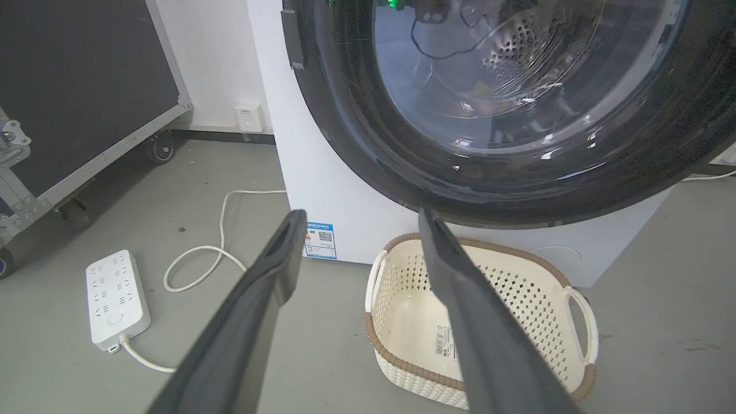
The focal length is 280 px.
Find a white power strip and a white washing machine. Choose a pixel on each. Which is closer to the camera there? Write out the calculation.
White power strip: at (116, 299), depth ≈ 55.9 cm
White washing machine: at (520, 114), depth ≈ 38.0 cm
Comparison: 38.0 < 55.9
Closer to the camera: white washing machine
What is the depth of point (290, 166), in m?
0.474
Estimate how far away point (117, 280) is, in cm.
59.7
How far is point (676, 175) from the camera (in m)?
0.308
